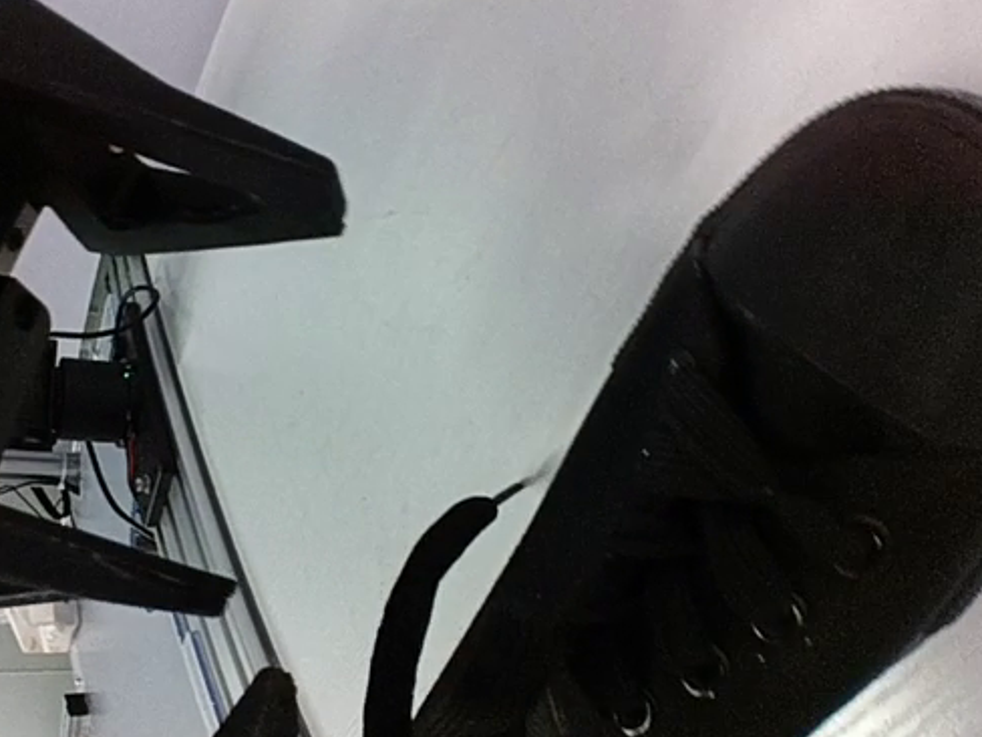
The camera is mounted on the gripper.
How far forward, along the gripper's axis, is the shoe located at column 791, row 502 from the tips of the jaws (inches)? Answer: 0.3 inches
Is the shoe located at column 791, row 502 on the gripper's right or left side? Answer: right
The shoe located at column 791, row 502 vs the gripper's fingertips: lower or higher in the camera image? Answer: higher
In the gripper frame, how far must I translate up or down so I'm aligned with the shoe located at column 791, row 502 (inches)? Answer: 1.1 inches up
